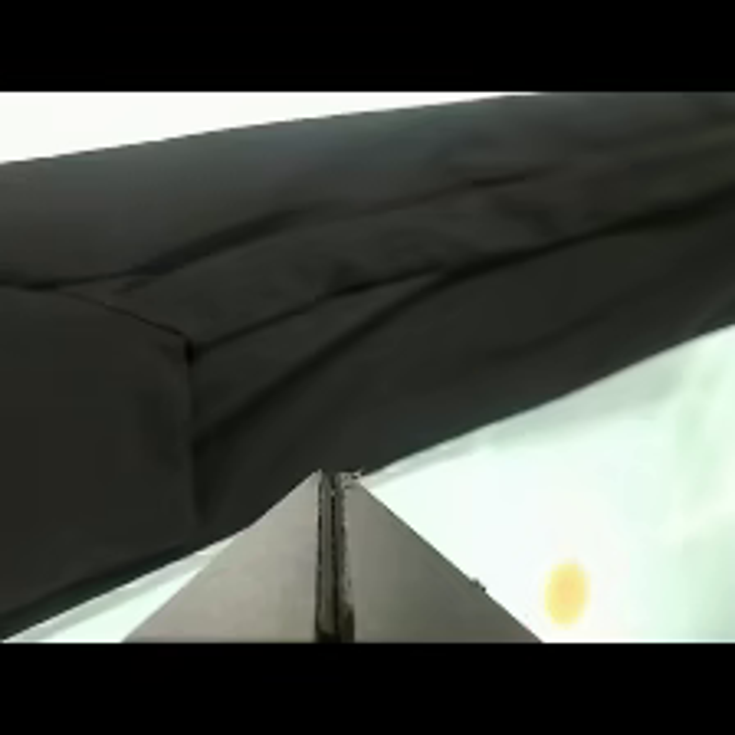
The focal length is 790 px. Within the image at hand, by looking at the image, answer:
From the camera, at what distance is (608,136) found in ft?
1.56

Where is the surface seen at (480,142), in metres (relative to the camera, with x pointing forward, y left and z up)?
(0.430, -0.075, 0.130)

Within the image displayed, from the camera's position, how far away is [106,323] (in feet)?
1.05

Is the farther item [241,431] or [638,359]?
[638,359]

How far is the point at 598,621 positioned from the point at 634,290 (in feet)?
0.65

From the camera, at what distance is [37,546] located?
0.30 m

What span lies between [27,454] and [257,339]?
10.9 centimetres

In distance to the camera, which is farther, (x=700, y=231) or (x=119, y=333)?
(x=700, y=231)

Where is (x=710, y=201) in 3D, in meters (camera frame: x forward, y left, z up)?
(0.509, -0.237, 0.115)

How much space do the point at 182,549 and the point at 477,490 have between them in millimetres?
168

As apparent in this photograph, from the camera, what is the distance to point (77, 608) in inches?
12.51

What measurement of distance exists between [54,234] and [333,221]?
130 mm

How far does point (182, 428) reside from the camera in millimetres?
335

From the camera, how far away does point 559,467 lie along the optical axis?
45.6cm

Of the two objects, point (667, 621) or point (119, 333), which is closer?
point (119, 333)

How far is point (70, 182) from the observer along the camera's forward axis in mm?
322

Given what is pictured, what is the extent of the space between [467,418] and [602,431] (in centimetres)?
10.8

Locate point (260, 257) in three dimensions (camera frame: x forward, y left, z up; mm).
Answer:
(359, 37, 56)

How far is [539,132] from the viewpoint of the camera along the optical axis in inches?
17.73

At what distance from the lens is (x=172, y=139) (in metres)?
0.34

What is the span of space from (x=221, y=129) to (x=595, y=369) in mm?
255
